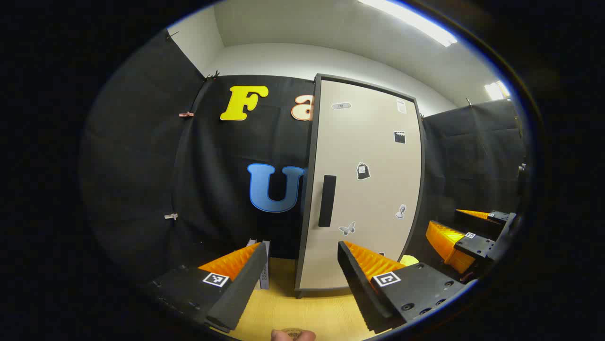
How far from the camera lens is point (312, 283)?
15.12 inches

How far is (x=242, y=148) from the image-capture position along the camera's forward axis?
2.619 feet

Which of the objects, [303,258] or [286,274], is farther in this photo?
[286,274]

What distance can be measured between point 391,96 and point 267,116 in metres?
0.682

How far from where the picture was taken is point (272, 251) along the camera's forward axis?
2.585 ft

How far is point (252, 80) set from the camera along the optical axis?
2.700 ft

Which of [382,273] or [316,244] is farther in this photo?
[316,244]

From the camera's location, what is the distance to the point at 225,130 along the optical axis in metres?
0.791

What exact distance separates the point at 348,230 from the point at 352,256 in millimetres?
292

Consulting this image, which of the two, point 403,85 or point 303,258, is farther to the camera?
point 403,85

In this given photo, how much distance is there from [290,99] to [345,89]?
0.569 meters

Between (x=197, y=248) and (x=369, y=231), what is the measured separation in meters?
1.060

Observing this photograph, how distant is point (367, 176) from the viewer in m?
0.378

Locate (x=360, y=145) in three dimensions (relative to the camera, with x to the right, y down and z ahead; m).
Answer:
(0.161, -0.083, 0.382)

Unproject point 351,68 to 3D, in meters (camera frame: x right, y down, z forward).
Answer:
(0.416, -0.968, 0.916)

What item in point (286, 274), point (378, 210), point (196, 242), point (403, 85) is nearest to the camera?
point (378, 210)

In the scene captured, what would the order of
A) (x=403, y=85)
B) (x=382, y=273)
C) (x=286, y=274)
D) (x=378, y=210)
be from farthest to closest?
(x=403, y=85) → (x=286, y=274) → (x=378, y=210) → (x=382, y=273)

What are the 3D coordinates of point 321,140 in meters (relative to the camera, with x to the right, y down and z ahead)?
(0.051, -0.094, 0.382)

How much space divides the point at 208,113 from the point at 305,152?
68.1cm

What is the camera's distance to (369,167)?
37.9cm

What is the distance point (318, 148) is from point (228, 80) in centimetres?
96.3

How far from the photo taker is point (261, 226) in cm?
78.9

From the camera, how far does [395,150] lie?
0.381 metres
